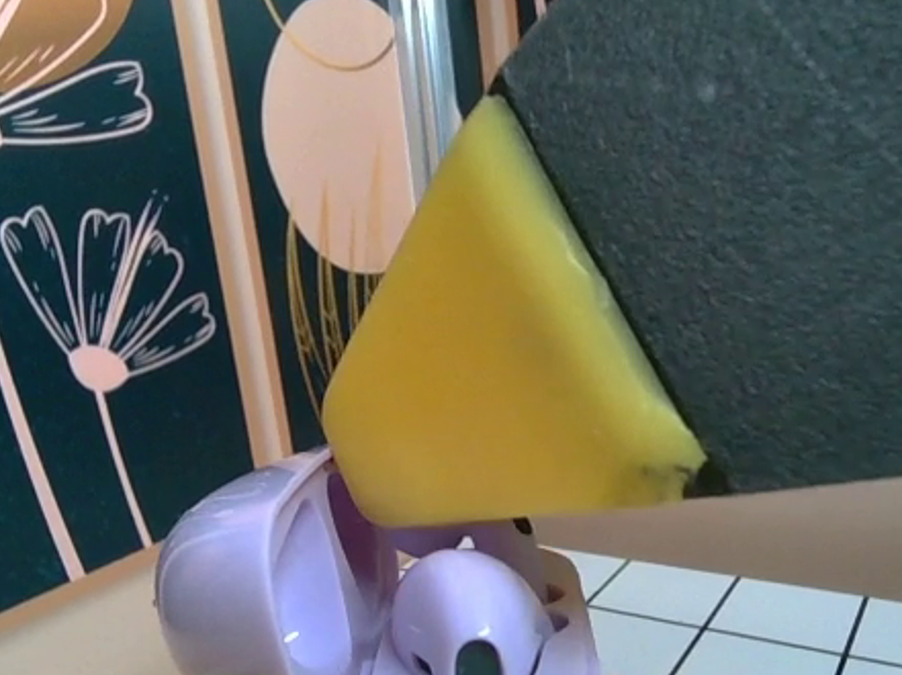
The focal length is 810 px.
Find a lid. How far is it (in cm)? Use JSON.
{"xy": [275, 577], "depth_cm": 6.6}
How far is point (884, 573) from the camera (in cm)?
68.9
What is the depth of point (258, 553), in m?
0.065
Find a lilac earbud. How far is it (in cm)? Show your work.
Position in the image: (471, 624)
Endpoints: (398, 592), (537, 661)
Size in pixels = √((537 - 398)² + (661 - 592)²) = 155 px
Physical size ≈ 1.3 cm
Distance from the camera = focal length × physical size / size in pixels = 810 × 1.3 / 155 = 6.8 cm
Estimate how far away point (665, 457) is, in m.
0.058
